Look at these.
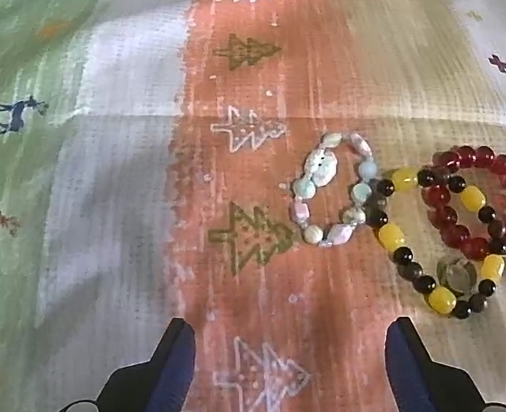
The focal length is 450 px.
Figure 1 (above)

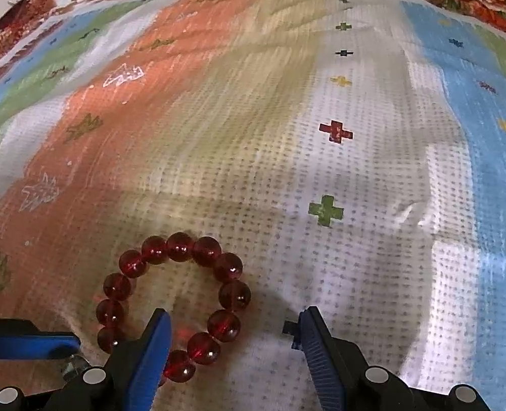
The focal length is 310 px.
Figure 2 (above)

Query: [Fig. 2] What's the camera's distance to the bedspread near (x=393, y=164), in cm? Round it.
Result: 16 centimetres
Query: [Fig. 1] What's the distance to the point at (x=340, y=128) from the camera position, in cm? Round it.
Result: 26 centimetres
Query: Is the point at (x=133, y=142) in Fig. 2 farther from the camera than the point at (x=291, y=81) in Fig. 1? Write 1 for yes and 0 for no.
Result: 0
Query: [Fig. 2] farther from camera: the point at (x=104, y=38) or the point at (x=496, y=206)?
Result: The point at (x=104, y=38)
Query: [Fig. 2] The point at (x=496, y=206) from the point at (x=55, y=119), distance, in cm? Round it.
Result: 34 centimetres
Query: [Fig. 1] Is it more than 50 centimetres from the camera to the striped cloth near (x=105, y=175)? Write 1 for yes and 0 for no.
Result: 0
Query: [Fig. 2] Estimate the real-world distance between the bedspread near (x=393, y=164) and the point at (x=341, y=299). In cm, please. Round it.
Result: 8 centimetres
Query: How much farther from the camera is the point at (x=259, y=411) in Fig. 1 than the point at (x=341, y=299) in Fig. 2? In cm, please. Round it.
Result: 6 centimetres
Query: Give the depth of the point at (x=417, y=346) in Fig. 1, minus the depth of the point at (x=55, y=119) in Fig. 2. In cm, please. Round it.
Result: -14 centimetres
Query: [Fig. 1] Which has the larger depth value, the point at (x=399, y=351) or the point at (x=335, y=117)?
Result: The point at (x=335, y=117)
